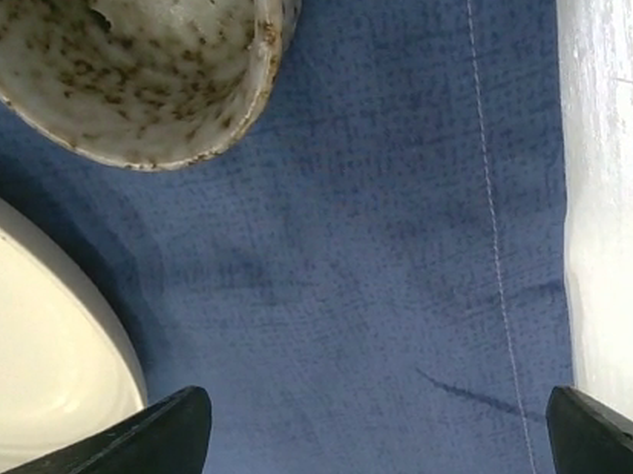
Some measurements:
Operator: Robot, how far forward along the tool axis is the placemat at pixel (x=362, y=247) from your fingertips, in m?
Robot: Roughly 0.055 m.
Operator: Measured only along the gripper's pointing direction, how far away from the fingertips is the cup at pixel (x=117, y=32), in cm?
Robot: The cup at pixel (x=117, y=32) is 7.4 cm ahead.
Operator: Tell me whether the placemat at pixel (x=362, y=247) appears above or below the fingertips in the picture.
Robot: The placemat at pixel (x=362, y=247) appears above the fingertips in the picture.
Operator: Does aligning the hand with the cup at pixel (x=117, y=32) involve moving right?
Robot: no
